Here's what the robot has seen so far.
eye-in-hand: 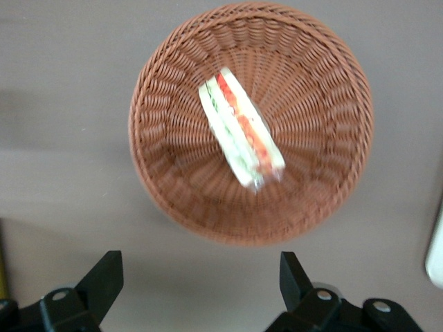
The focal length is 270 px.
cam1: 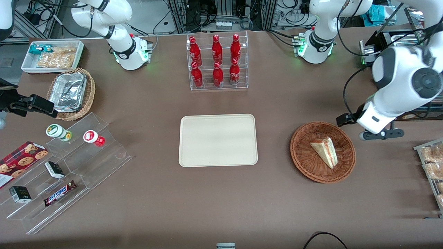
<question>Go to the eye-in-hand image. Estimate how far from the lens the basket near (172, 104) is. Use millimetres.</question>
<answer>357 millimeters.</answer>
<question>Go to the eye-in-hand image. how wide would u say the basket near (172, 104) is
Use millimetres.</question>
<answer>287 millimeters.</answer>
